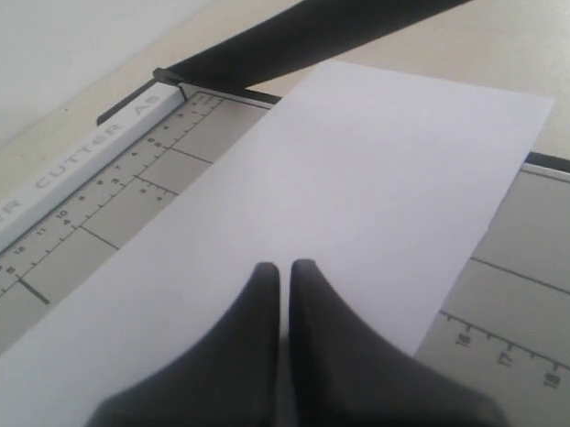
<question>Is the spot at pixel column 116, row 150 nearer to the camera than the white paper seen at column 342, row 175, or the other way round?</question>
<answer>The white paper seen at column 342, row 175</answer>
